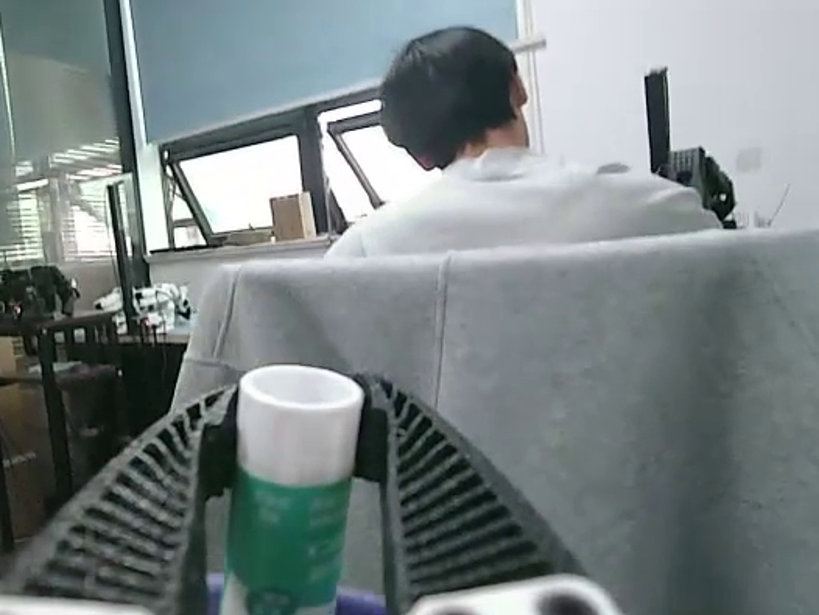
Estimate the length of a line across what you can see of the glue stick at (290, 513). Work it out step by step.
Physical span: about 2.0 cm
Edges: (229, 508), (345, 518)
Span in pixels = sqrt((345 - 229)^2 + (518 - 508)^2) = 116 px
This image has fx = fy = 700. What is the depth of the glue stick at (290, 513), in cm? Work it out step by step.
Distance = focal length * physical span / span in pixels = 700 * 2.0 / 116 = 12.1 cm
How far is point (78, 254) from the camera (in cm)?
325.5
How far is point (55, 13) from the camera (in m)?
3.243
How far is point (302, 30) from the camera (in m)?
2.730
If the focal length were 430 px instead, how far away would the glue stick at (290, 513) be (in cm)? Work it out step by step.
Distance = focal length * physical span / span in pixels = 430 * 2.0 / 116 = 7.4 cm
